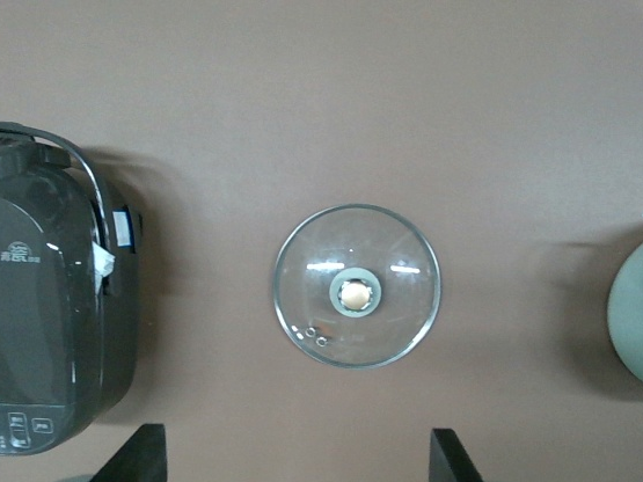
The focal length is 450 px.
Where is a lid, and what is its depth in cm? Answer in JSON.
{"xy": [397, 250], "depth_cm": 64.2}
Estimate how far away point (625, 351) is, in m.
0.601
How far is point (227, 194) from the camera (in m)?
0.645
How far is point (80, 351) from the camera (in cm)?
50.2
